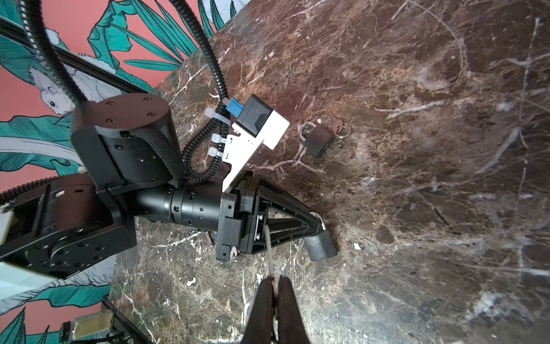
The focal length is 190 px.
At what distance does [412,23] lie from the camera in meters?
0.217

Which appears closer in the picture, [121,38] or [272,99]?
[272,99]

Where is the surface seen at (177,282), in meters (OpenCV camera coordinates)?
(-0.202, 0.206, 0.408)

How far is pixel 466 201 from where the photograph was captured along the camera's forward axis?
6.49 inches

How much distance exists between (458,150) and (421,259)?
0.321 ft

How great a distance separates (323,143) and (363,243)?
11.7 cm

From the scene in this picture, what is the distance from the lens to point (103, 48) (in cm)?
62.3

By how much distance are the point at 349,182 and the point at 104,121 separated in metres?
0.235

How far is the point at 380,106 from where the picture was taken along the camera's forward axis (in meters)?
0.222

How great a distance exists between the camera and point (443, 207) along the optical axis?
173 mm

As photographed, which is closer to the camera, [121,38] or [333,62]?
[333,62]

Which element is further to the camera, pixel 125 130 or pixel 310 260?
pixel 310 260

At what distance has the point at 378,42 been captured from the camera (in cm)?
23.6

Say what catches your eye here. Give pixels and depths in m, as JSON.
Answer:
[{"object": "brown veined marble worktop", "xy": [417, 208], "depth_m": 0.184}]

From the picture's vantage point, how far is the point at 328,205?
0.238m

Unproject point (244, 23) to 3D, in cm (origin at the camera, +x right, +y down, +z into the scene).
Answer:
(-6.3, -32.3, 43.0)

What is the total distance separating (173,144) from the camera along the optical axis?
6.77 inches

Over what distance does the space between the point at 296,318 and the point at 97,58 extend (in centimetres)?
95.0
